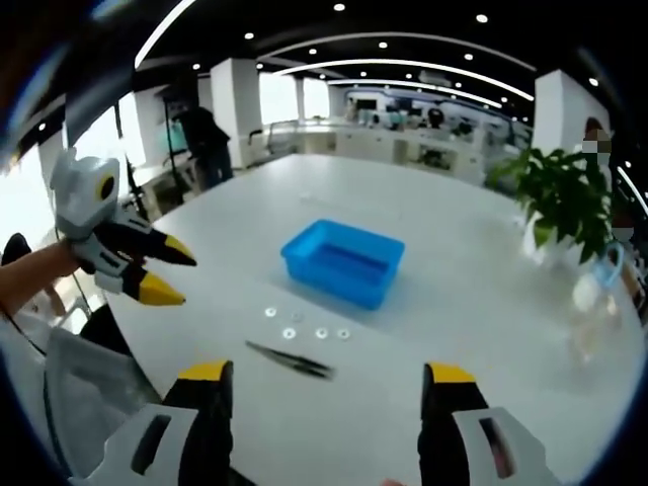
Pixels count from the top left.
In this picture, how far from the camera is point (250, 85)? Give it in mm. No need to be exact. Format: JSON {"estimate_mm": 2929}
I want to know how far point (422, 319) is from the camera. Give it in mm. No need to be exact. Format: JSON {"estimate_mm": 285}
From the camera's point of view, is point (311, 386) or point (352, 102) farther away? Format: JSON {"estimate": "point (352, 102)"}
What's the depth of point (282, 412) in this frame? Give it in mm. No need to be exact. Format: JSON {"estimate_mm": 191}
